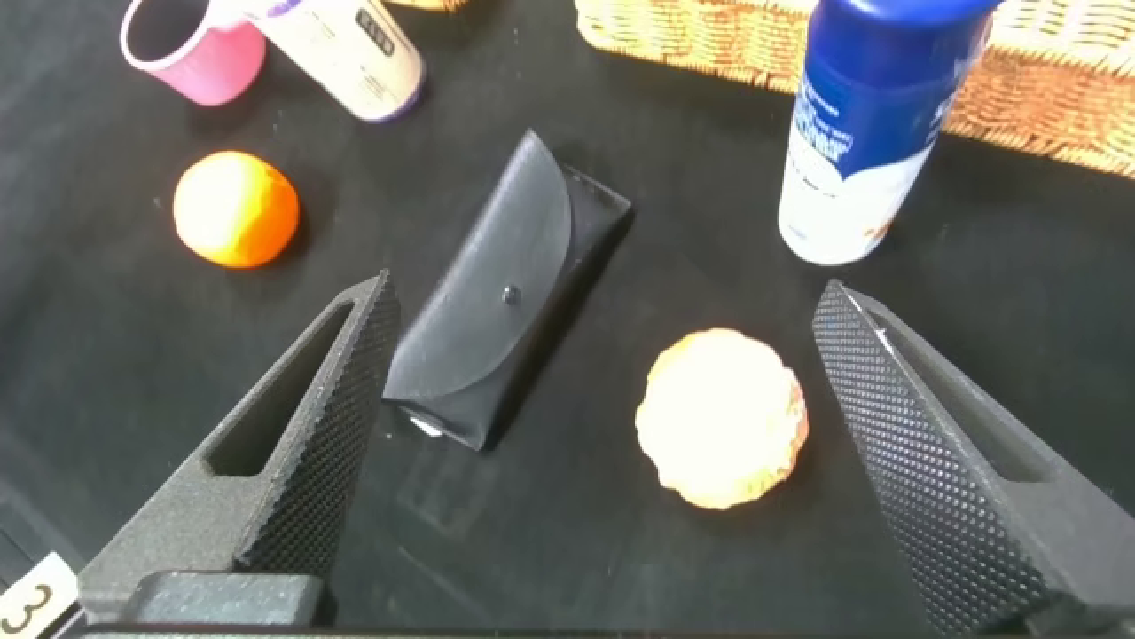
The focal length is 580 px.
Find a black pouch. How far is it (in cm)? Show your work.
Position in the image: (554, 213)
Edge pixels: (422, 425), (579, 173)
Span in pixels = sqrt((579 - 422)**2 + (425 - 173)**2) = 297 px
Real span ~ 17.1 cm
Distance from the camera = focal length * real span / span in pixels = 580 * 17.1 / 297 = 33.4 cm
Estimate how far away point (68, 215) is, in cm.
48.0
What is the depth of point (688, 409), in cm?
24.9
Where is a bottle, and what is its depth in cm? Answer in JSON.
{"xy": [892, 52], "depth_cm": 14.6}
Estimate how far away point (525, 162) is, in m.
0.317
